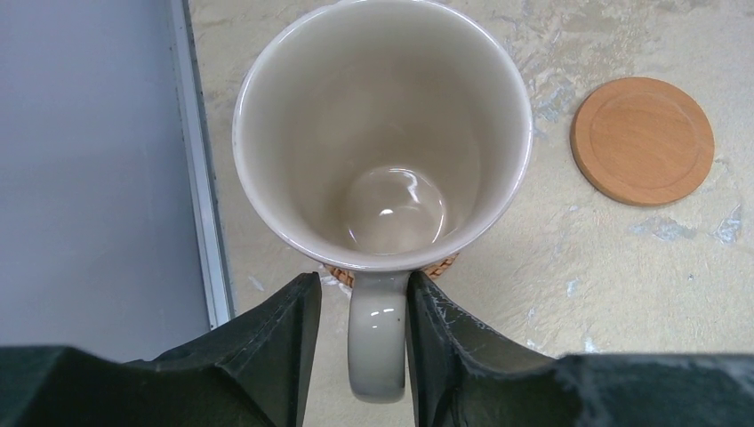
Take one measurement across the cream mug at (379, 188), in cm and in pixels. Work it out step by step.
Physical span ≈ 8.4 cm
Endpoints: (236, 108), (471, 240)
Span in pixels = sqrt((471 - 236)^2 + (240 - 108)^2) = 270 px
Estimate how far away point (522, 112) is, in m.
0.116
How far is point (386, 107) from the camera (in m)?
0.165
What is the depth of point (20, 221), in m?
0.166
